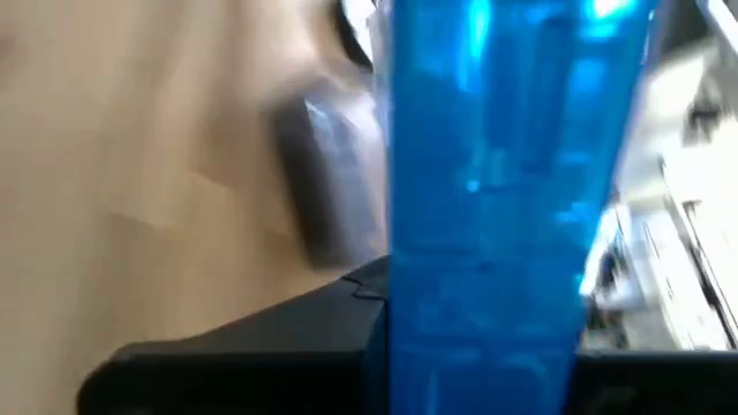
How much farther from the viewer is pixel x=679, y=264 than pixel x=198, y=50? No need to be exact. ~216 cm.
Give the 3D distance separating pixel x=91, y=22 and pixel x=679, y=264. No need to be exact. ~317 cm.
Is the camera closer to pixel x=195, y=319 than to pixel x=287, y=105? Yes.
